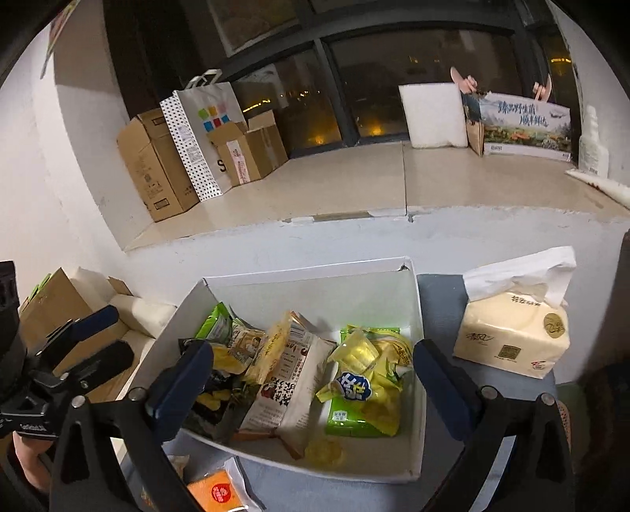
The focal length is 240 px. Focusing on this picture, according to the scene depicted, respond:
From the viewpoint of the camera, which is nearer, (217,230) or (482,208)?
(482,208)

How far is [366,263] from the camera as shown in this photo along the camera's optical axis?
254 millimetres

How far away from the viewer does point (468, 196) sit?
11.29 inches

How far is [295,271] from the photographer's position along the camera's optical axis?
0.283m

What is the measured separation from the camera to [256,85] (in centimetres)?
70.7

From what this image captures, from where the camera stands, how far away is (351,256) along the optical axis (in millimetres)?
384

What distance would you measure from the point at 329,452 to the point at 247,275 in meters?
0.233

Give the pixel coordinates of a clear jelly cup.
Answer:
(356, 352)

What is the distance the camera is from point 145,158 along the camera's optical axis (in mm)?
605

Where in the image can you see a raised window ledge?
[354, 184]

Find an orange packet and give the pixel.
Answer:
[214,492]

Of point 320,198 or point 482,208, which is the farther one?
point 320,198

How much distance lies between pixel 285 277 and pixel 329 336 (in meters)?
0.109

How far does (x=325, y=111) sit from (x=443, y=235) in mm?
676

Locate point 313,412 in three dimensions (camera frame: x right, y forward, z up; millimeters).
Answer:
(3, 239, -157)

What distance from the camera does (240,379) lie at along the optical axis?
10.07 inches

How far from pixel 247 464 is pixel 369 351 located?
0.649 ft

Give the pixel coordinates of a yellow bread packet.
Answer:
(272, 350)

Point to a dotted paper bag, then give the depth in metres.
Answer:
(196,133), 0.603 metres

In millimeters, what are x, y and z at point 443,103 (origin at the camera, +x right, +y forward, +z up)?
(334, 429, 425)

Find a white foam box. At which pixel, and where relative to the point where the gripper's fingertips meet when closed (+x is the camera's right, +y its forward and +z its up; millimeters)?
(431,116), offset (308, 339, 435)

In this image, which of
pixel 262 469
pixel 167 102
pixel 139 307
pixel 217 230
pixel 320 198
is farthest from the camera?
pixel 139 307

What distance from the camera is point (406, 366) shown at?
7.73 inches
